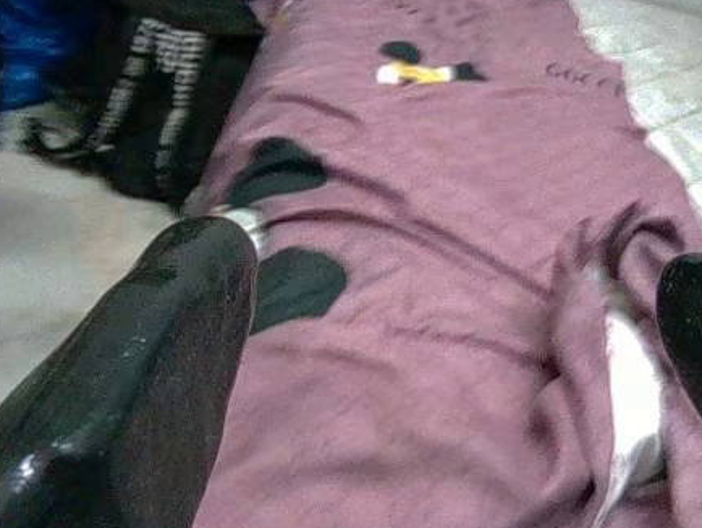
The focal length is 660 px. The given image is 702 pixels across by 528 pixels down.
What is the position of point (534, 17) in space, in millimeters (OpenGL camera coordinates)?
(283, 381, -966)

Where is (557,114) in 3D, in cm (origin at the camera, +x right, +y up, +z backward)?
(23.1, 16.7, -70.4)

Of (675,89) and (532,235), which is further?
(675,89)

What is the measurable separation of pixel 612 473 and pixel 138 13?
3.227 feet

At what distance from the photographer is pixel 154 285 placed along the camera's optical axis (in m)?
0.077

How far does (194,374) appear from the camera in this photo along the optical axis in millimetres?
79

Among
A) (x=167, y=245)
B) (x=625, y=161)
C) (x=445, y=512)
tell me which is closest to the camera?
(x=167, y=245)

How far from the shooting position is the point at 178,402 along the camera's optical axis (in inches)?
2.90

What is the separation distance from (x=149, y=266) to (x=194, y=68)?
1.035 metres

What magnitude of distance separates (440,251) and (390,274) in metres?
0.051

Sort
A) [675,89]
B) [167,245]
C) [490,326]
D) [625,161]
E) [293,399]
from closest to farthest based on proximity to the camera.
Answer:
[167,245]
[293,399]
[490,326]
[625,161]
[675,89]

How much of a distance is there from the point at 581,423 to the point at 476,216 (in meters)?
0.236

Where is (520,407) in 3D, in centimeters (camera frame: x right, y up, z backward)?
(8.8, -7.4, -33.7)

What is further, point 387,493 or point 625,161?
point 625,161

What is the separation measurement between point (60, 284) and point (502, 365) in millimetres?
779

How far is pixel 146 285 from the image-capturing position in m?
0.077

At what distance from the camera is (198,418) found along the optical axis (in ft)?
0.269

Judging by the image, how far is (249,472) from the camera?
11.60 inches

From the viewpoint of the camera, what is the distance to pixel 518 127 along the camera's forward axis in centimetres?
65.8

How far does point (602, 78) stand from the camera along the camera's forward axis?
2.693 ft

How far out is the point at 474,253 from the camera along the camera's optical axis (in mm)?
456

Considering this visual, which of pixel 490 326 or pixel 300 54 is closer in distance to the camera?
pixel 490 326
